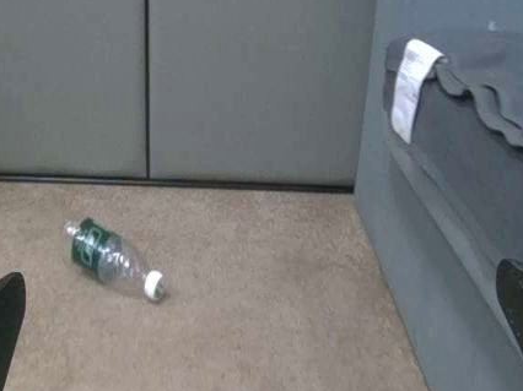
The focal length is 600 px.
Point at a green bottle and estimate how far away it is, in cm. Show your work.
Pixel: (114, 259)
Edge pixels: (65, 229), (164, 295)
Span in the image = √((164 - 65)² + (295 - 229)²) = 119 px
Physical span ≈ 18.1 cm
Depth = focal length · physical span / span in the image = 600 · 18.1 / 119 = 91.3 cm
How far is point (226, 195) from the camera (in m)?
1.145
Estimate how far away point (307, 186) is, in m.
1.152
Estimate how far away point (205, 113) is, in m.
1.064
